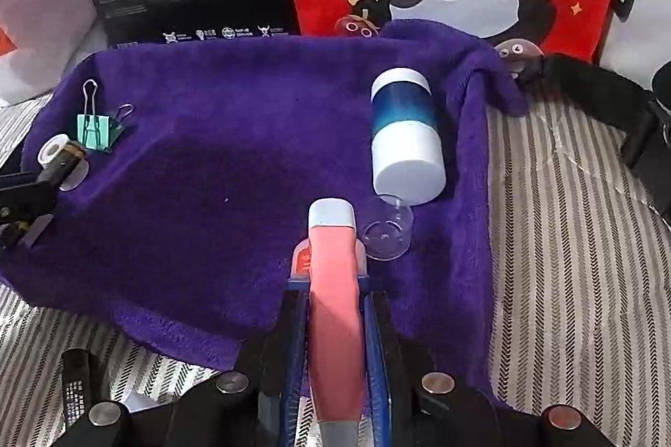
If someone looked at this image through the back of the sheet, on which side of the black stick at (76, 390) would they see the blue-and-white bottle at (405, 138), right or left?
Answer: Left
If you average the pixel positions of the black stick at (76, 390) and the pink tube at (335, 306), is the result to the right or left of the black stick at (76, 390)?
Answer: Right
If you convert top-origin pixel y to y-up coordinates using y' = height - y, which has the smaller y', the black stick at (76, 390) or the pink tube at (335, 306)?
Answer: The black stick
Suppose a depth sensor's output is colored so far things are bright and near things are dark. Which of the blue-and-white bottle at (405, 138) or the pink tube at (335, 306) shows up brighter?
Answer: The blue-and-white bottle
